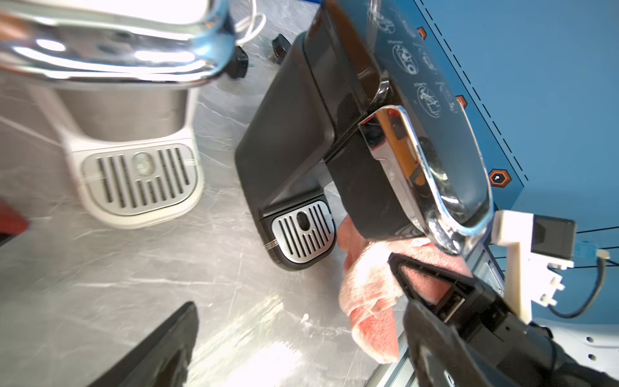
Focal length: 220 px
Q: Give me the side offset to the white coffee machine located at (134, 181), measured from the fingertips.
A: 18.2 cm to the left.
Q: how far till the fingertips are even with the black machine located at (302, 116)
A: 13.5 cm.
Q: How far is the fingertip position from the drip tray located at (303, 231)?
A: 22.4 cm.
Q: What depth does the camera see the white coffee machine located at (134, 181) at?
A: 23.5 cm.
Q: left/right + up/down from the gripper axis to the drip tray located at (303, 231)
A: 0.1 cm to the right / 10.7 cm down.
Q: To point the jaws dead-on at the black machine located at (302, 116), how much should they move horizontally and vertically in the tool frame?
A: 0.0 cm to the left / 5.6 cm up.
